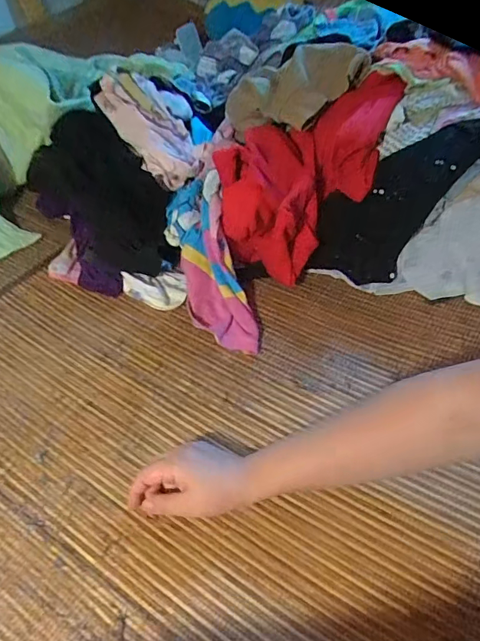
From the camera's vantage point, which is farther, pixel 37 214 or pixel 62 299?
pixel 37 214

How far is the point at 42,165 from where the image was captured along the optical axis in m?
0.803

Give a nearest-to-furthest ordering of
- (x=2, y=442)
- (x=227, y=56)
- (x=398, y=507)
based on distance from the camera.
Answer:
1. (x=398, y=507)
2. (x=2, y=442)
3. (x=227, y=56)

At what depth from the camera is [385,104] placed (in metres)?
0.632

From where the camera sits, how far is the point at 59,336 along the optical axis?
2.018 ft

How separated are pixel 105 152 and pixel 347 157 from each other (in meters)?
0.371

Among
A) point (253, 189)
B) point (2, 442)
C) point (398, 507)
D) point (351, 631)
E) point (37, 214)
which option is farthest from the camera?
point (37, 214)

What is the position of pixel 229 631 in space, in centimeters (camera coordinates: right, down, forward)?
(-0.9, 26.6, 39.3)

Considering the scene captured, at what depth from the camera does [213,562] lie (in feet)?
1.417

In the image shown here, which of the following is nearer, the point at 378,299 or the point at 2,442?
the point at 2,442

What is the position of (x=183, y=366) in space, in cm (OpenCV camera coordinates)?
(-7.2, 5.8, 58.3)

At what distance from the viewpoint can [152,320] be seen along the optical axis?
630mm

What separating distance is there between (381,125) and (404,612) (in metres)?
0.576

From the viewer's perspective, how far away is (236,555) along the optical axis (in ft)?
1.433

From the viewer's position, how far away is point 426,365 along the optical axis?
56.0 cm

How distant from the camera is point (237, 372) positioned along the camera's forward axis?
1.880 ft

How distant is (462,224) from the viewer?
56.5 cm

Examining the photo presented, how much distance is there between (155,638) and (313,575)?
0.148m

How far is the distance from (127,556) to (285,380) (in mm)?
253

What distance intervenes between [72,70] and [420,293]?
95.1cm

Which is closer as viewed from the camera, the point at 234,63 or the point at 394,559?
the point at 394,559

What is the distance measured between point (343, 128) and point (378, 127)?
64mm

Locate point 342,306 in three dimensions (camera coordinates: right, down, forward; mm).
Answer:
(142, -20, 638)
